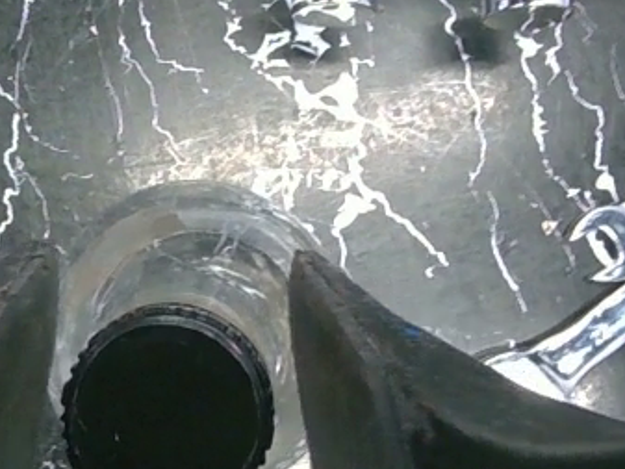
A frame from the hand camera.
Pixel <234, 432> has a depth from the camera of 0.104 m.
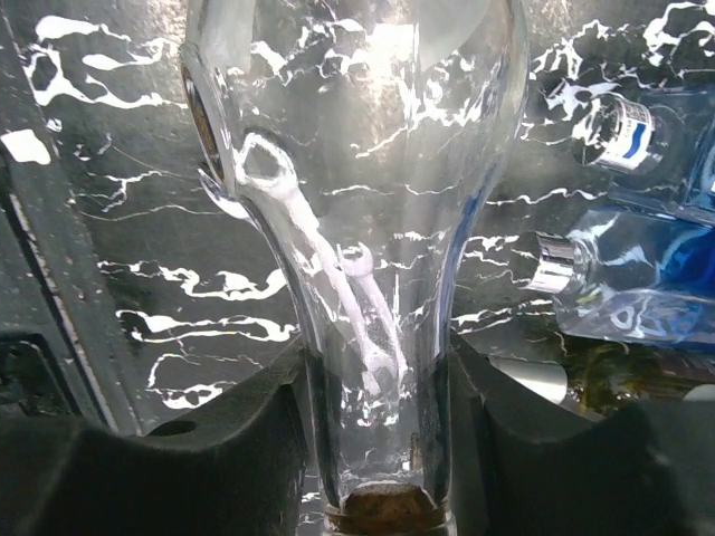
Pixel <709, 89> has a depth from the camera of 0.206 m.
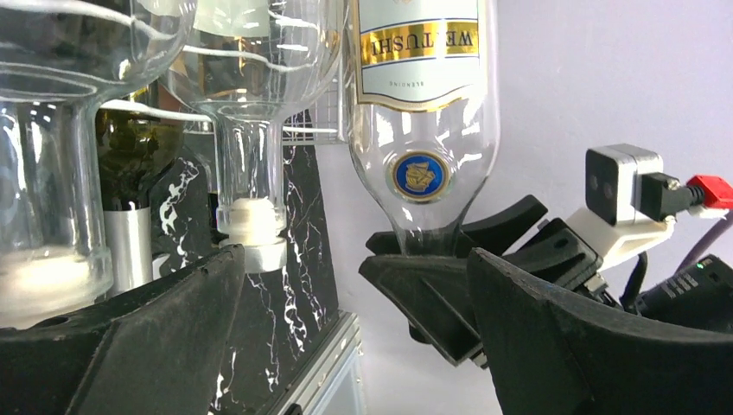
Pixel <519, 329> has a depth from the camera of 0.102 m.
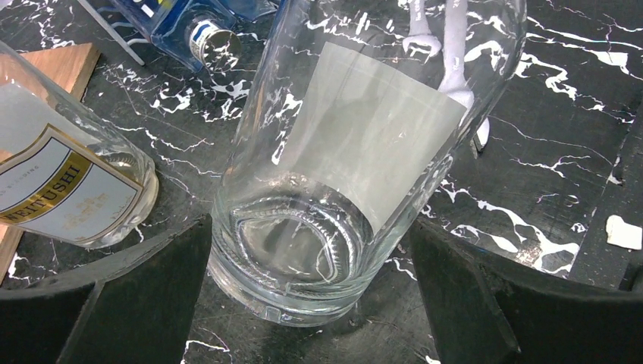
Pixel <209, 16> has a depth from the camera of 0.250 m.
